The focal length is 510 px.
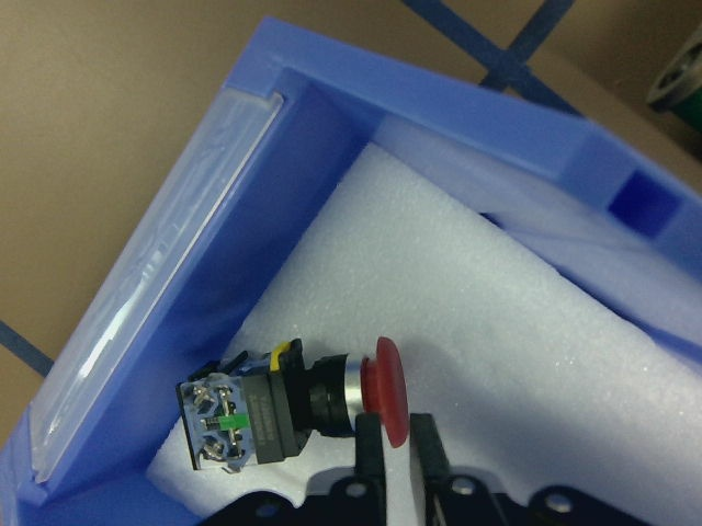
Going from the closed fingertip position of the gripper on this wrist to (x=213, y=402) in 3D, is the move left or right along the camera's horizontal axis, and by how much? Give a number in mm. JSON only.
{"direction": "left", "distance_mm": 60}

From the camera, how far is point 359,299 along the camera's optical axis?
7.95 inches

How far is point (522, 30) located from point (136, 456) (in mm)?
239

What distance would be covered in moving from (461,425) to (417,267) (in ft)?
0.21

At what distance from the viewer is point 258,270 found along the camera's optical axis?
0.20 metres

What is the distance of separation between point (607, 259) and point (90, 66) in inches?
8.90

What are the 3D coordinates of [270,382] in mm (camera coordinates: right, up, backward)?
(-28, -39, -169)

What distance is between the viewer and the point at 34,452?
18.2cm

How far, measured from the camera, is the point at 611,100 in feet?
0.70

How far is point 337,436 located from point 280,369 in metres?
0.03

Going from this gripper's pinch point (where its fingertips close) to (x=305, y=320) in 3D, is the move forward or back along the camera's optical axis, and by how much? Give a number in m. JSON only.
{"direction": "forward", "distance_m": 0.044}

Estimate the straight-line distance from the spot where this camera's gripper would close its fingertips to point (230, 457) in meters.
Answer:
0.06

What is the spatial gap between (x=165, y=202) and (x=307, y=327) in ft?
0.23

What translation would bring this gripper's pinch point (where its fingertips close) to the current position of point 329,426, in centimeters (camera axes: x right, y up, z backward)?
(-2.1, 0.4, -0.9)

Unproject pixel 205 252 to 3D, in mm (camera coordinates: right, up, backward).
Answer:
(-49, 4, -168)

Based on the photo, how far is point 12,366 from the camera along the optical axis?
245mm

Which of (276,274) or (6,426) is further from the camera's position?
(6,426)

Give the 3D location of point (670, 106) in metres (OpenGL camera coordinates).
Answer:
(0.098, 0.049, -0.157)

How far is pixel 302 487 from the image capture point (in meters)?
0.21

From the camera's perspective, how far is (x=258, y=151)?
0.16m

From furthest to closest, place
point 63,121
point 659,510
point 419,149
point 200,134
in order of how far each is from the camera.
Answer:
1. point 63,121
2. point 659,510
3. point 200,134
4. point 419,149

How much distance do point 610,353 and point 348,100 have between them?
0.14m

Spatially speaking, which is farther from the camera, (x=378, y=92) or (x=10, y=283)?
(x=10, y=283)

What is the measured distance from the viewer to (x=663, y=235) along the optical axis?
3.42 inches

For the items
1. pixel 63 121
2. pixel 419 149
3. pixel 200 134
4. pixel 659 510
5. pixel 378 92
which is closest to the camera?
pixel 378 92

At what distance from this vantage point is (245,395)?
17.0 centimetres
